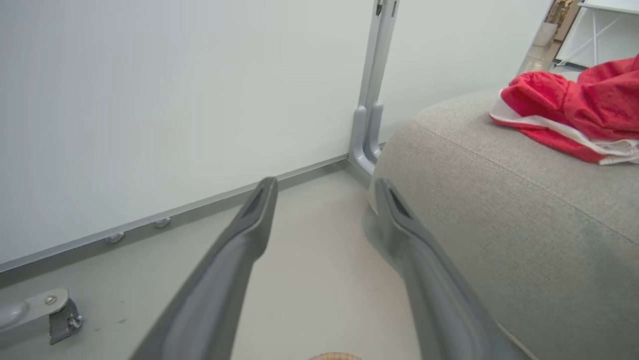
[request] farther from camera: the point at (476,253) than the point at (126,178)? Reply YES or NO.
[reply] NO
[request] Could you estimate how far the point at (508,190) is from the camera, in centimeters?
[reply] 32.9 cm
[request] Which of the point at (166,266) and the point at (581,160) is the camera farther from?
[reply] the point at (166,266)
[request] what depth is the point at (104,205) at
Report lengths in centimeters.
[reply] 46.2 cm
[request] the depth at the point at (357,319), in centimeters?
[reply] 47.1 cm
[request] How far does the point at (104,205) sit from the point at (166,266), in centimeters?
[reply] 17.8 cm
